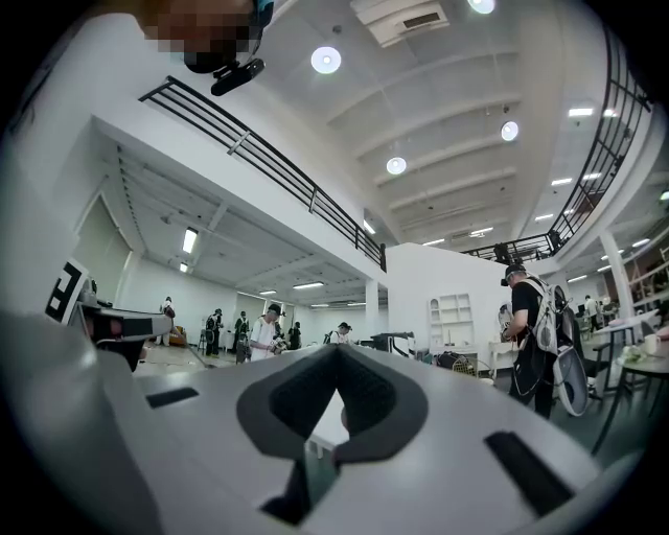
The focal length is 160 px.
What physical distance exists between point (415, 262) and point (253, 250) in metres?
4.38

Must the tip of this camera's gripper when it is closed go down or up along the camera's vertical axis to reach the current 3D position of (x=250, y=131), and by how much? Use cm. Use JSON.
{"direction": "up", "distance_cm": 227.2}

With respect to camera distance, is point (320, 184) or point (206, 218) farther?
point (320, 184)

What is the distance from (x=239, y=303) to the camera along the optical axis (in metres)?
6.49

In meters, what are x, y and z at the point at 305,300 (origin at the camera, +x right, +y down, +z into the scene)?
(-1.613, 1.725, 7.974)

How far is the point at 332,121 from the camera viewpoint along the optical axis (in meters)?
3.85

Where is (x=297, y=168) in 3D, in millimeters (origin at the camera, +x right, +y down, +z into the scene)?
(-758, -1884, 2698)

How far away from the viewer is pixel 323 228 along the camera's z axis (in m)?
2.78

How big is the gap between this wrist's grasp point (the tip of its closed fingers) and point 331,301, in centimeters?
801.2

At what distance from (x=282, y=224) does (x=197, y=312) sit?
619.9 cm

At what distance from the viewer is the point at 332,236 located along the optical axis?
9.705 feet

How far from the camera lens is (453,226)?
7.52m

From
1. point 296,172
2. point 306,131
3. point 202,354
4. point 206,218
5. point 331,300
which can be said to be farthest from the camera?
point 331,300

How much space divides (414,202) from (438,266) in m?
3.90

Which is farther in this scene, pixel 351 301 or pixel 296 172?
pixel 351 301

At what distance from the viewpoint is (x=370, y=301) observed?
12.979 feet

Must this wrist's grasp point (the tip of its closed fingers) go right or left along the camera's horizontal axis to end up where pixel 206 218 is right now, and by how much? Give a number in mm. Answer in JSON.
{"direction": "left", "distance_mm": 2332}

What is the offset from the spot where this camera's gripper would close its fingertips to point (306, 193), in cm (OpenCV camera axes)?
(-60.2, -153.1, 288.5)

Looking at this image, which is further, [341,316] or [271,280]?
[341,316]

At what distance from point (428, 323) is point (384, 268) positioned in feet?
7.24

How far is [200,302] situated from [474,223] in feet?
45.39

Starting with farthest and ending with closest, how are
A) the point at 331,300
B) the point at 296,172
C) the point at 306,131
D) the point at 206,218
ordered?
the point at 331,300 → the point at 306,131 → the point at 296,172 → the point at 206,218

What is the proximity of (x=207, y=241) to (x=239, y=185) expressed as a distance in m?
1.94

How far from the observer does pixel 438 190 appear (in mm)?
5698

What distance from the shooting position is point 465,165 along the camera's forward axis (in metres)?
4.53

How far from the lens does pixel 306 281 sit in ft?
17.95

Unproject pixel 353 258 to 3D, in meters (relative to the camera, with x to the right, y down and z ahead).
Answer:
(0.369, -0.185, 3.442)
